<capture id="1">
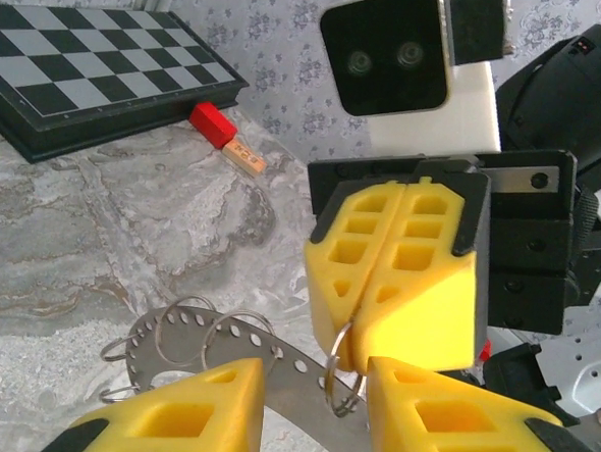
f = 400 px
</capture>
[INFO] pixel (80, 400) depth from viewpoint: 0.292 m.
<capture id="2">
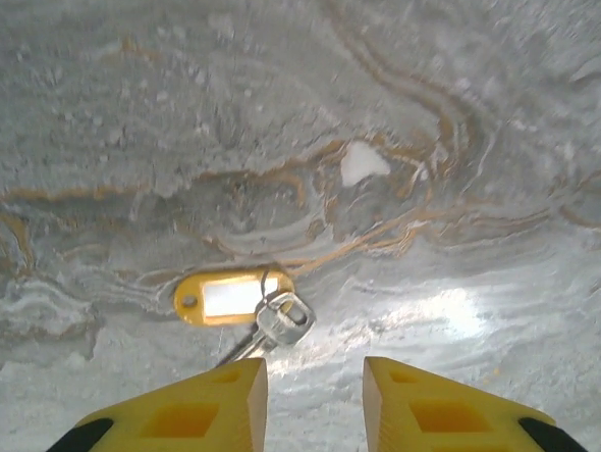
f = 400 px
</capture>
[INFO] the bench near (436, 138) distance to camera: 0.173 m.
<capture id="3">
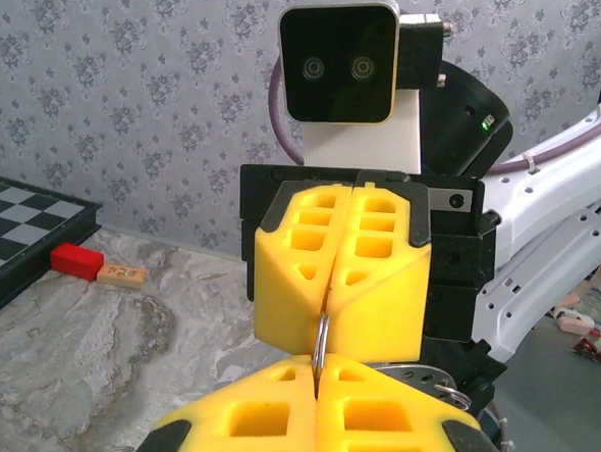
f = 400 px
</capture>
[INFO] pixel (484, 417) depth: 0.512 m.
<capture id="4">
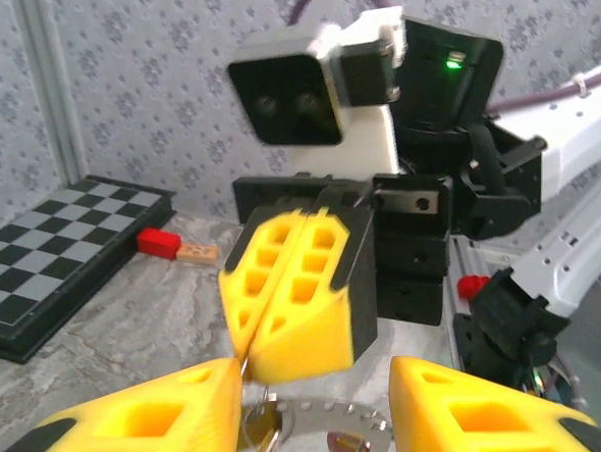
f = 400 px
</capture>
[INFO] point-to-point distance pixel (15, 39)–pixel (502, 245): 0.912 m.
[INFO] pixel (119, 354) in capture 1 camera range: 0.324 m.
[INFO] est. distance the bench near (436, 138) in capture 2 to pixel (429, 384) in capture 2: 0.125 m.
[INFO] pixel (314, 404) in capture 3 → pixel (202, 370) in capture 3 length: 0.449 m.
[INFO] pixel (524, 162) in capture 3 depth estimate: 0.315 m.
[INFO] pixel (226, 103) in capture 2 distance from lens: 0.154 m.
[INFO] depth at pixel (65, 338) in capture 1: 0.312 m.
